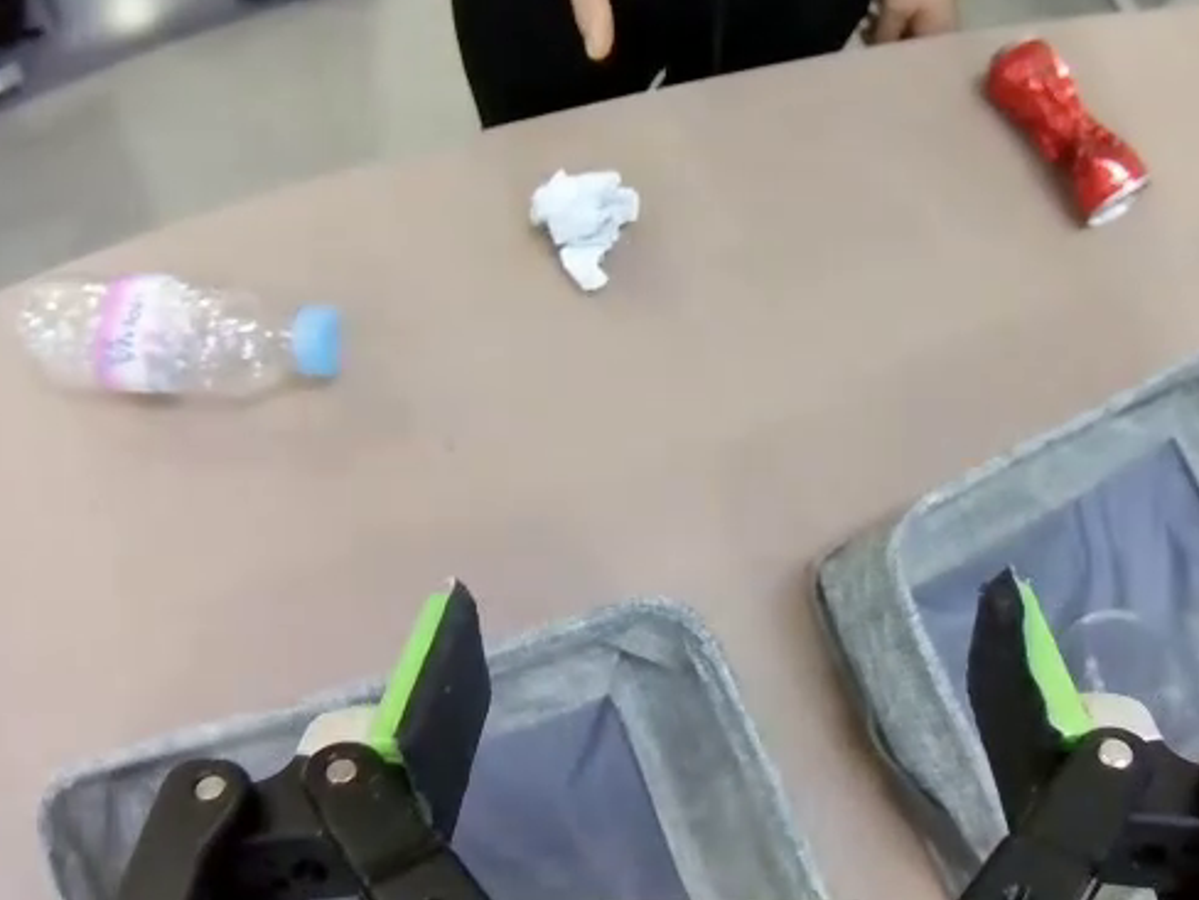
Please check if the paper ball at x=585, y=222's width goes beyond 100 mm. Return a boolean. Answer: False
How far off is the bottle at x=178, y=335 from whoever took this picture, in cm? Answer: 36.6 cm.
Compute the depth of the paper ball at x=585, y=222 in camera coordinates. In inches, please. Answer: 17.2 in.
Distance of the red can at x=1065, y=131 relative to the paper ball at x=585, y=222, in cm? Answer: 31.1 cm.
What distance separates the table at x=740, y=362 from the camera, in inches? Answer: 17.9 in.
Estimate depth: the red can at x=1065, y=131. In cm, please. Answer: 51.4 cm.
